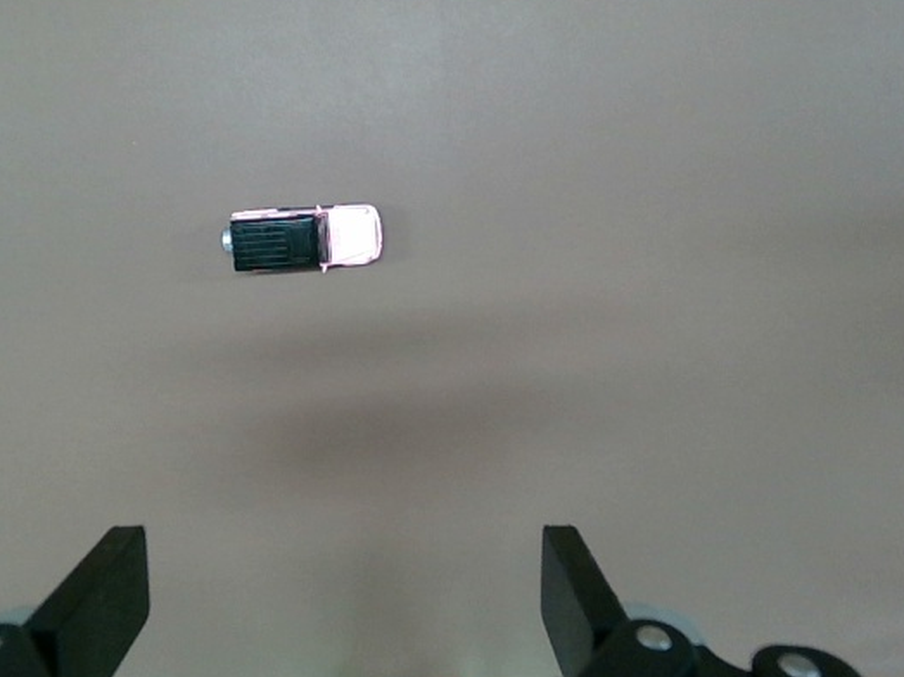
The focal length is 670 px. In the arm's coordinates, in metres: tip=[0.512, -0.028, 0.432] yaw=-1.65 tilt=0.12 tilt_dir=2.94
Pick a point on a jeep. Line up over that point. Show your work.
Jeep: pixel (305, 239)
Going straight down, the gripper lands at: (384, 254)
Error right in the picture ≈ -0.064 m
Error up in the picture ≈ 0.020 m
Picture right, in the arm's axes = (cos(yaw), sin(yaw)) = (cos(-1.65), sin(-1.65)) = (-0.079, -0.997)
Picture up, in the arm's axes = (-sin(yaw), cos(yaw)) = (0.997, -0.079)
Move = error right × picture right + error up × picture up = -0.064 × (-0.079, -0.997) + 0.020 × (0.997, -0.079) = (0.025, 0.062) m
Goal = tip + move = (0.512, -0.028) + (0.025, 0.062) = (0.537, 0.034) m
Length of the move = √(0.025² + 0.062²) = 0.067 m
Lined up before the move (within 0.02 m)? 0.067 ≥ 0.02, so no
